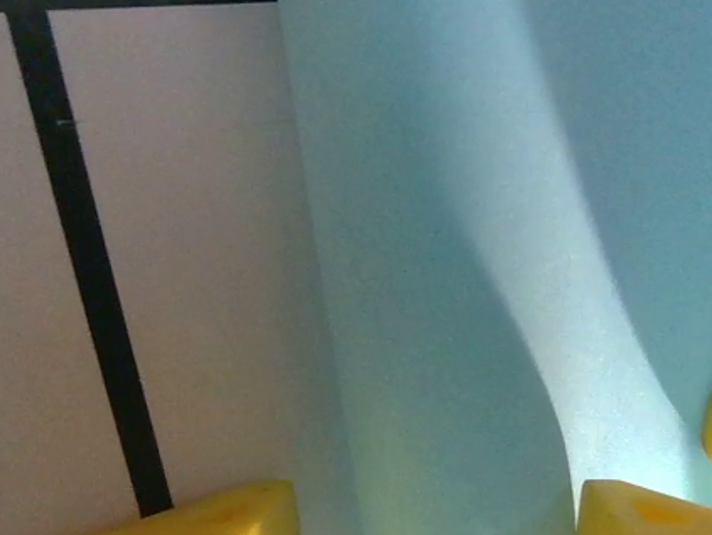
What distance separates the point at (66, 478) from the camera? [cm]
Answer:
8.1 centimetres.
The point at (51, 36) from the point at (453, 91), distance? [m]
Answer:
0.047 metres.
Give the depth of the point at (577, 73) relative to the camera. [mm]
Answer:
95 millimetres.
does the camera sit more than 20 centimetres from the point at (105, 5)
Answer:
No.
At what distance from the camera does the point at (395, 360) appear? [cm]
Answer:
9.4 centimetres.
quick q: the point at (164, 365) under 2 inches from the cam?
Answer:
No.
